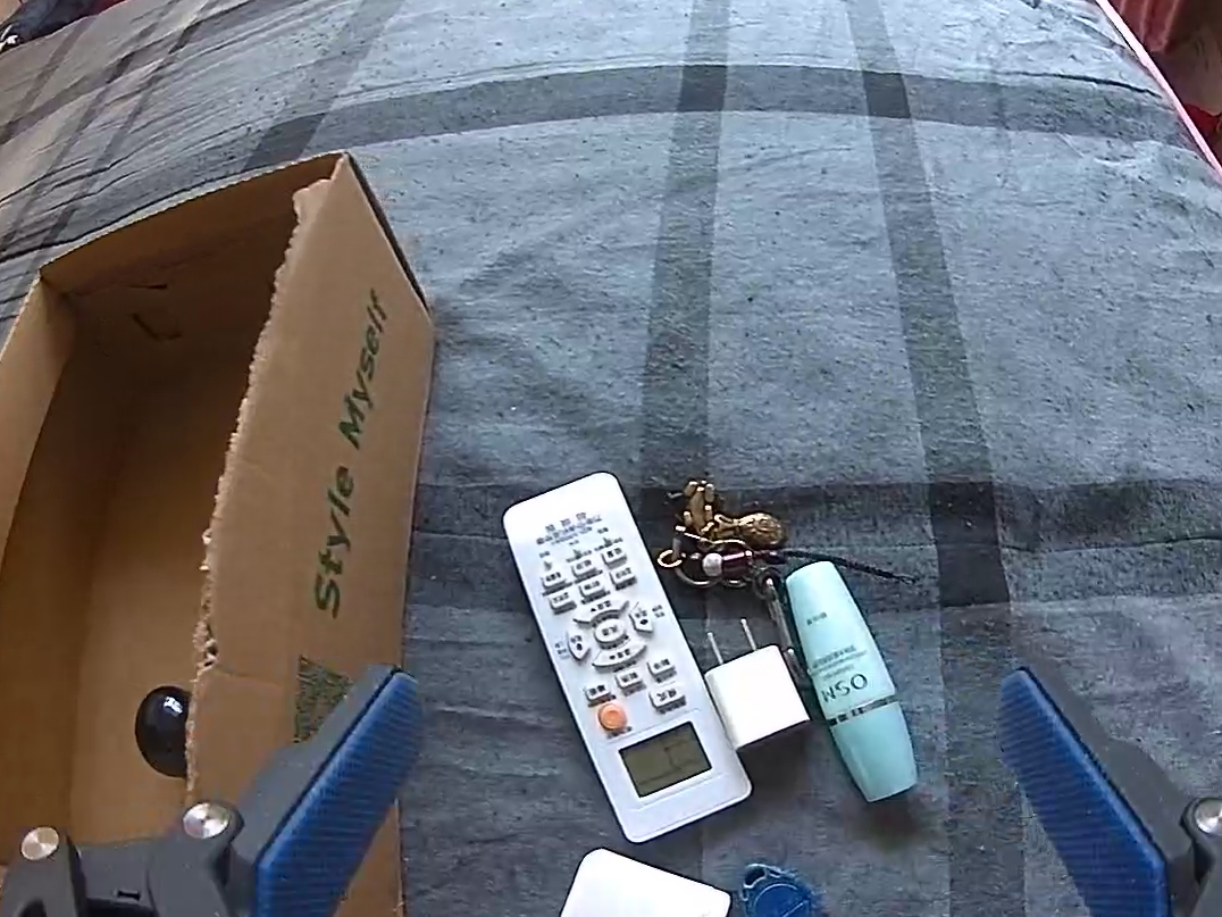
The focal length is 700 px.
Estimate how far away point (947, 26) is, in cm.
43.1
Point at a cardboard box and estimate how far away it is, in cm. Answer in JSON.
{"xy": [182, 497], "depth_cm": 28.1}
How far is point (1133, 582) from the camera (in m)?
0.250
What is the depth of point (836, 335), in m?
0.305
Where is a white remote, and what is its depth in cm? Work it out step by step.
Pixel: (649, 723)
Endpoints: (560, 682), (680, 629)
Apparent size = sqrt((680 - 560)**2 + (682 - 629)**2) = 131 px
Physical size ~ 4.7 cm
Depth = focal length * physical size / apparent size = 700 * 4.7 / 131 = 25.1 cm
